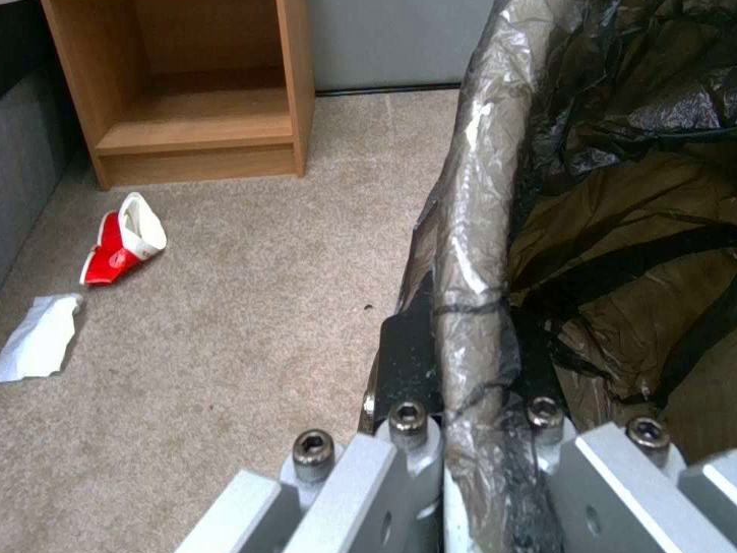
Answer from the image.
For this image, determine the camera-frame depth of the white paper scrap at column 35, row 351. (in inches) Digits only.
28.5
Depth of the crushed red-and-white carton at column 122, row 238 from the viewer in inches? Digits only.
33.2
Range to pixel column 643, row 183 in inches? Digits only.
8.0
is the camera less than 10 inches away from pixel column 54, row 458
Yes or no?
no
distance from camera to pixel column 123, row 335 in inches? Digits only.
28.8
